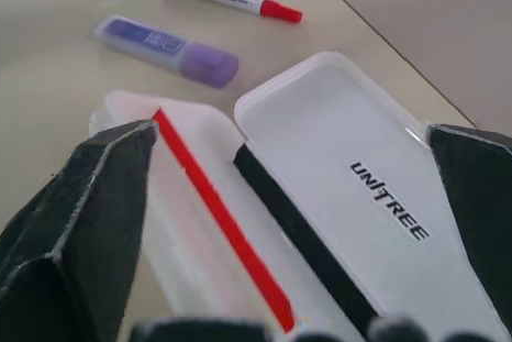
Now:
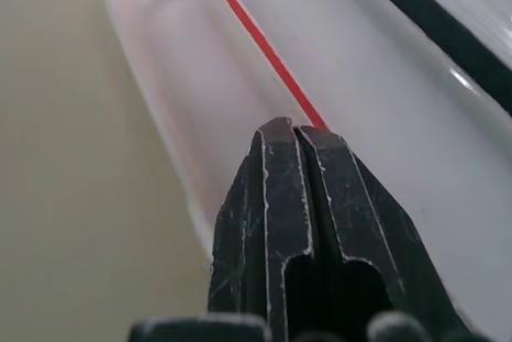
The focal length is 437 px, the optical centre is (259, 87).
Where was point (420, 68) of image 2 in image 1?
[264, 234]
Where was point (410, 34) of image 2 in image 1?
[261, 211]
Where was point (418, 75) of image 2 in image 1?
[262, 238]
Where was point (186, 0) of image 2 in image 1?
hidden
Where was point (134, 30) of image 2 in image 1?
hidden
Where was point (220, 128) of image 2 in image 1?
[147, 268]
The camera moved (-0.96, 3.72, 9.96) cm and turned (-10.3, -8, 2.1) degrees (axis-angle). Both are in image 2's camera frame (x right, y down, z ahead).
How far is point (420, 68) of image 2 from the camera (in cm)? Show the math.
In image 1: (264, 234)
Lens distortion: small
With the camera's turn undone = (264, 234) rotated by (10.3, 8, -2.1) degrees = (328, 150)
Disparity in x = 328 - 420 = -92 px
Pixels from centre = 328 - 259 = 69 px
Depth = (focal length × move right - pixels from centre × move ahead) / disparity = (437 × (-0.96) - 69 × 9.96) / (-92) = (-419.52 - 687.24) / (-92) = -1106.76 / (-92) = 12.0 cm
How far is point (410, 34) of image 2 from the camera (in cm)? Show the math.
In image 1: (261, 211)
Lens distortion: small
With the camera's turn undone = (261, 211) rotated by (10.3, 8, -2.1) degrees = (325, 129)
Disparity in y = 129 - 34 = 95 px
Pixels from centre = 129 - 87 = 42 px
Depth = (focal length × move down - pixels from centre × move ahead) / disparity = (437 × 3.72 - 42 × 9.96) / 95 = (1625.64 - 418.32) / 95 = 1207.32 / 95 = 12.7 cm
